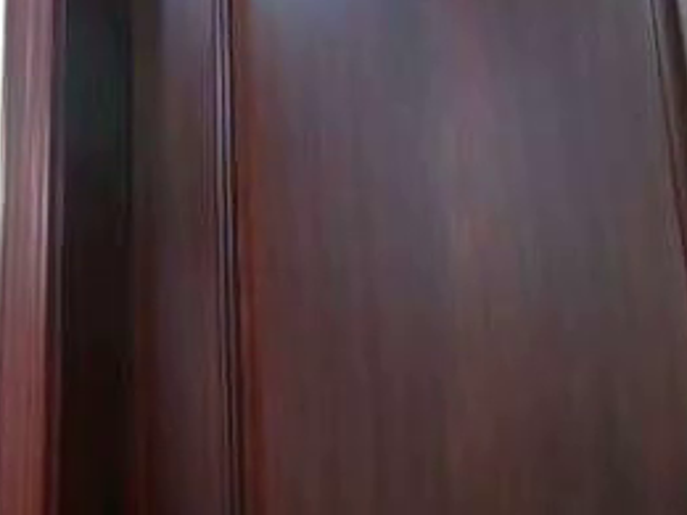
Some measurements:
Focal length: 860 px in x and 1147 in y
### The spot at pixel (408, 360) is how far from the camera, in inches?
28 inches.

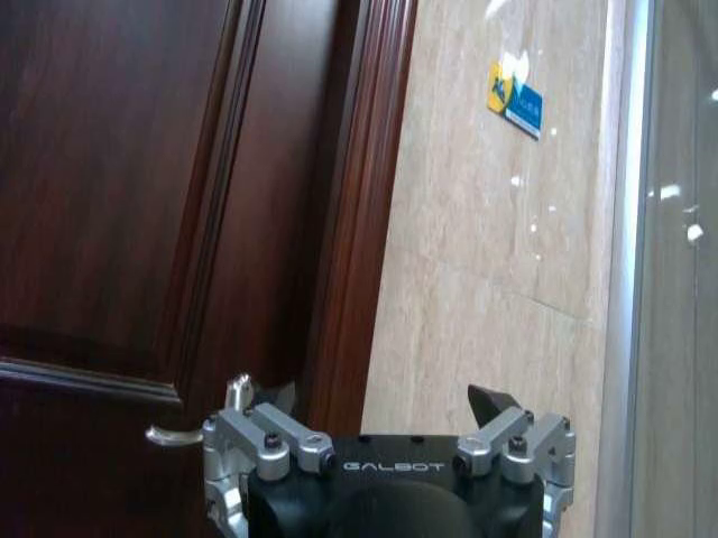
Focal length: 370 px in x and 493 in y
### The spot at pixel (631, 290) is how far from the camera, in inches?
26 inches.

